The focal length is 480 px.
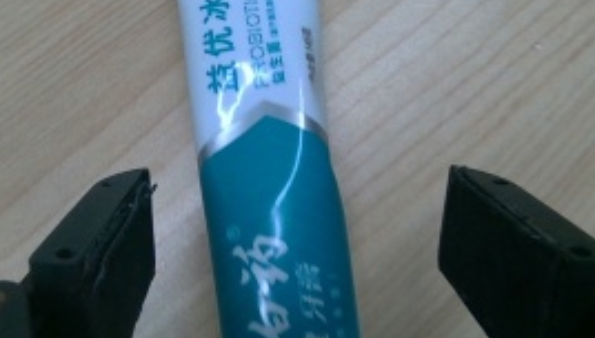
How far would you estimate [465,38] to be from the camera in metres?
0.15

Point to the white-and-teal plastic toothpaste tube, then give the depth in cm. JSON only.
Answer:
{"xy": [267, 183], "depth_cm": 11.5}

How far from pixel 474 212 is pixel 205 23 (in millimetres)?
82

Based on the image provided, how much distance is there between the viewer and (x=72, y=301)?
64 millimetres

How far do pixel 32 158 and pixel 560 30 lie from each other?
0.16 meters

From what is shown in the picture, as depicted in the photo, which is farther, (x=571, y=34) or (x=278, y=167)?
(x=571, y=34)

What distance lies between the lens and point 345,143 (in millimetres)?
139

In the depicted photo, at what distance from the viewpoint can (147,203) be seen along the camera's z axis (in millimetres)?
92

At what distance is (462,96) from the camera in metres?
0.14

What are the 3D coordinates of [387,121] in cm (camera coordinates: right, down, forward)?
(2.5, -1.4, 14.0)

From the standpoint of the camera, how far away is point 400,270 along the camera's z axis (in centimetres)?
13.2

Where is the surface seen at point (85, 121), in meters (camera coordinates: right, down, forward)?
(-0.063, -0.014, 0.137)

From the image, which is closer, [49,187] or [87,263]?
[87,263]

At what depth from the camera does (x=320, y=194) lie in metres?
0.12

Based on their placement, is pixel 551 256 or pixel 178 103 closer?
pixel 551 256

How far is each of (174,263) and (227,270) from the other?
26mm

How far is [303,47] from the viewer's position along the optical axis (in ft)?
0.42

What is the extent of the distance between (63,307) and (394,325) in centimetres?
9.0
